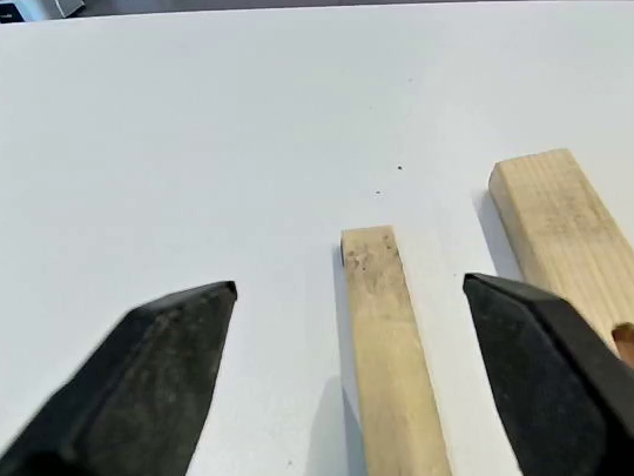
distance from the crossbar at pixel (389, 360) to the point at (512, 243) is roughly 9.3 centimeters
Seen from the camera, the point at (526, 375) lies at a depth of 6.4 centimeters.
Going straight from the point at (288, 329) to the point at (507, 226) covers 12.3 centimeters.
The picture puts the crossbar at pixel (389, 360) at a depth of 13.2 centimeters.
